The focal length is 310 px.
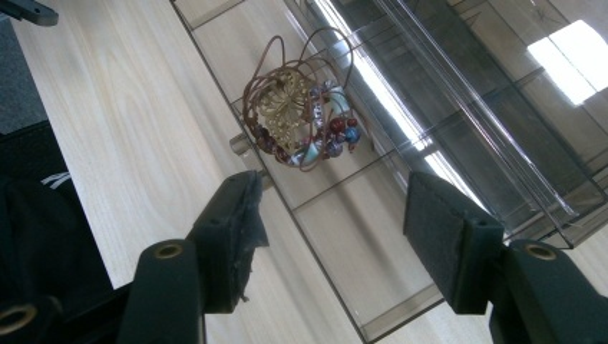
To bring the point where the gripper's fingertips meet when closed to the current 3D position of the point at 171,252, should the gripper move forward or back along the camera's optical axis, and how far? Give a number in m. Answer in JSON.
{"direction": "back", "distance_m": 0.047}

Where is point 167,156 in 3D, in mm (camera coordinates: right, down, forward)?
(-111, -12, 252)

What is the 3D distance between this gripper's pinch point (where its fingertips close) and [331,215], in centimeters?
13.1

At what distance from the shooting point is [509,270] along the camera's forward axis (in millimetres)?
65

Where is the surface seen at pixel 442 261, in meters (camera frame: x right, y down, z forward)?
(0.036, 0.023, 0.081)

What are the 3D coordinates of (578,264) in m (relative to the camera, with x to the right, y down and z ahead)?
(0.204, 0.069, 0.230)

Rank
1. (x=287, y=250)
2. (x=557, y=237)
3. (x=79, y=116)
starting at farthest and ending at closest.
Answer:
(x=79, y=116)
(x=287, y=250)
(x=557, y=237)

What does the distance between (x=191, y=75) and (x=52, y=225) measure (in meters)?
0.21

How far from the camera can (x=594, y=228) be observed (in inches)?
5.45

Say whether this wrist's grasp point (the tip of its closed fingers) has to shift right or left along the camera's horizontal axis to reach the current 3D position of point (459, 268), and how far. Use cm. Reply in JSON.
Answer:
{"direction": "right", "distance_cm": 2.8}

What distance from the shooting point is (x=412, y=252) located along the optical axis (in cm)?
23.3

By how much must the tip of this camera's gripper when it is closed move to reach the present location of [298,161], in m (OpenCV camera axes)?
(-0.011, -0.012, 0.063)

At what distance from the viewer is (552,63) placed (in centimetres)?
26.5

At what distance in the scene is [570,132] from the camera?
0.822 ft

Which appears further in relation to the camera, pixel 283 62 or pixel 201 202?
pixel 283 62

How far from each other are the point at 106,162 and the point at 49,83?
94 millimetres

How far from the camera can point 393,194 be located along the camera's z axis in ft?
0.80

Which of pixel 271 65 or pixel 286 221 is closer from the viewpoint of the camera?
pixel 286 221

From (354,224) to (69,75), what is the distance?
0.28 meters

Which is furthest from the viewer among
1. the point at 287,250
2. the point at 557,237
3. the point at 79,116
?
the point at 79,116

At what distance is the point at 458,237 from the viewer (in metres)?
0.07

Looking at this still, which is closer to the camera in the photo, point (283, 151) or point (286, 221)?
point (283, 151)

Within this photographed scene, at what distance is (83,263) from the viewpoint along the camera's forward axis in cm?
31.2

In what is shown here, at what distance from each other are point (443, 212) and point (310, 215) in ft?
0.54

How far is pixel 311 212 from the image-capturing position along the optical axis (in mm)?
240

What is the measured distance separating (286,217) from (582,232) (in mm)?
172

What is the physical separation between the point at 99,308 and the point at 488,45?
1.062 ft
